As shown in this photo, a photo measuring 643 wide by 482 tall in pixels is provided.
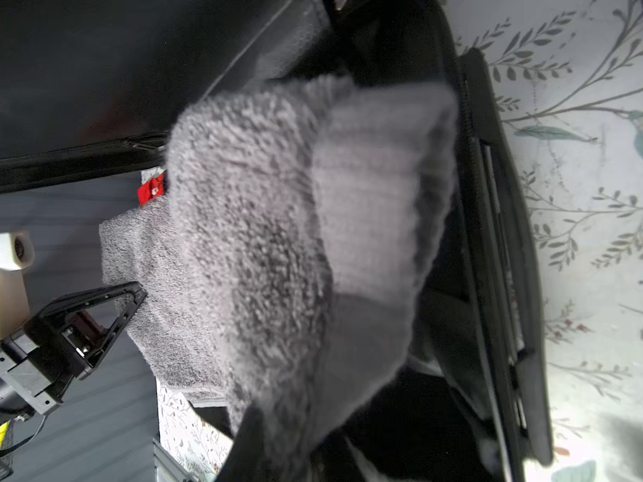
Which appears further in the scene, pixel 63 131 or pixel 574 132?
pixel 63 131

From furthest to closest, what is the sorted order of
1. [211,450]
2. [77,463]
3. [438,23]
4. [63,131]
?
[77,463] → [211,450] → [63,131] → [438,23]

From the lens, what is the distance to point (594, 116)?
0.640 ft

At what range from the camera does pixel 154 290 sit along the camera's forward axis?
9.82 inches

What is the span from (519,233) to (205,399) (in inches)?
12.42

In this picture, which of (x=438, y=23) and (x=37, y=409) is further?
(x=37, y=409)

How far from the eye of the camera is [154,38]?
17.1 cm

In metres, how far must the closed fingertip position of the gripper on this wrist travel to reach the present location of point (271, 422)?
0.029

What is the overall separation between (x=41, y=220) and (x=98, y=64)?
0.628 metres

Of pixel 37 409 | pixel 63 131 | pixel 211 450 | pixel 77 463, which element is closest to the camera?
pixel 37 409

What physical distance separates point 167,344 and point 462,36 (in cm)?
37.8

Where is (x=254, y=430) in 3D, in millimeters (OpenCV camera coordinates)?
(-16, 42, 64)

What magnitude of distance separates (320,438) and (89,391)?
83.2 centimetres

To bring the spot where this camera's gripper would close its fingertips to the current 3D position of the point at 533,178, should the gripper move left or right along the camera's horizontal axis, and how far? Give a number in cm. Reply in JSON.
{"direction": "right", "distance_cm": 16.4}

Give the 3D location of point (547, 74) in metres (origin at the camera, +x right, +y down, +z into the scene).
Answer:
(0.157, -0.110, 0.207)

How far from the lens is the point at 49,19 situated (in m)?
0.128

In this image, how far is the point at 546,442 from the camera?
15.8 centimetres

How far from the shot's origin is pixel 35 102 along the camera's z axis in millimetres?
181

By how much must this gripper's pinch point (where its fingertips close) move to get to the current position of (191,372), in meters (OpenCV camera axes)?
(-0.121, 0.078, 0.171)

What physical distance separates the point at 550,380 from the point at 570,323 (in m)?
0.041

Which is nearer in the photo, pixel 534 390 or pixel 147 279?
pixel 534 390

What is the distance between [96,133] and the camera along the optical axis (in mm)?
257

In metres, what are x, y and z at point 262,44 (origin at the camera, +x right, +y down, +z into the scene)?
(-0.049, -0.150, 0.213)

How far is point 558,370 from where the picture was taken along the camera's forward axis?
212 mm

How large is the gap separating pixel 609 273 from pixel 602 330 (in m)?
0.035

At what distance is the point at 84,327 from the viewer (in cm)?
23.3

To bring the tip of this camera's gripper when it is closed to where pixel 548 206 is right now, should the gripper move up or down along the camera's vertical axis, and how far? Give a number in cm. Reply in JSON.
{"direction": "up", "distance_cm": 7.2}
